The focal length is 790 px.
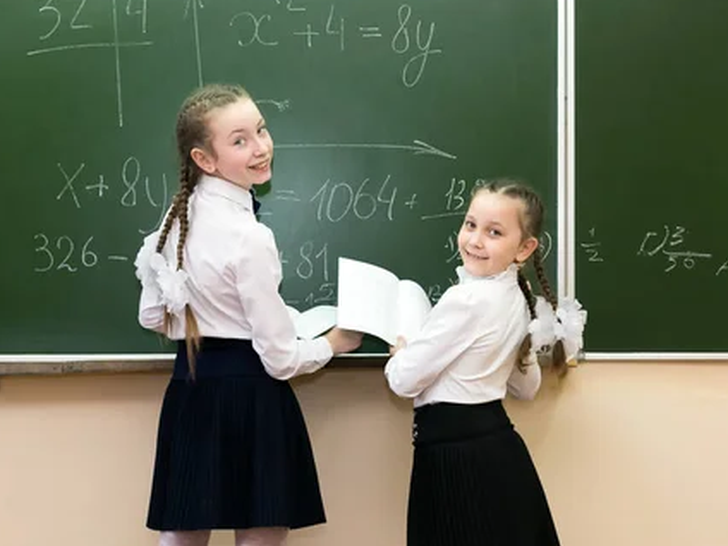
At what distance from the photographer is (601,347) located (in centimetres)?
219

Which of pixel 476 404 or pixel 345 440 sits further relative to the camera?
pixel 345 440

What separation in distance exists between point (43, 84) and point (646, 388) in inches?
72.3

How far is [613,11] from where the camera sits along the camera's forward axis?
218cm

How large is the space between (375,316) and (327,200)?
405 millimetres

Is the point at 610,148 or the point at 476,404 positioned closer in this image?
the point at 476,404

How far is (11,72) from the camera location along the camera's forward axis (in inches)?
82.4

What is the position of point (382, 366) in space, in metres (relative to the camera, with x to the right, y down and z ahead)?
(0.05, 0.25, 2.14)

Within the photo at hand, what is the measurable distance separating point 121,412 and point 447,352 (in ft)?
3.14

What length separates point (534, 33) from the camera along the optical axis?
2.16m

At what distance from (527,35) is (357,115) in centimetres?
51

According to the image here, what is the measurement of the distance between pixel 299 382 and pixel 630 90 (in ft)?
3.95

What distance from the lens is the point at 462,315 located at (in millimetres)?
1761

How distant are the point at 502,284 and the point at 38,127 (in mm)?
1286

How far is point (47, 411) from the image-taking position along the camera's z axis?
2137 millimetres

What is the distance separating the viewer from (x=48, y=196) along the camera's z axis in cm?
209

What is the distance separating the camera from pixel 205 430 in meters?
1.76

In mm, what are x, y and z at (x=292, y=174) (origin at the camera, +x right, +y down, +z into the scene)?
(-191, -264, 2111)

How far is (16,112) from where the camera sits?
2.09 meters

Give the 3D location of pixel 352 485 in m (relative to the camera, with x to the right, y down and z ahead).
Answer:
(-0.03, 0.59, 2.20)

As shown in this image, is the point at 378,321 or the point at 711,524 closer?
the point at 378,321
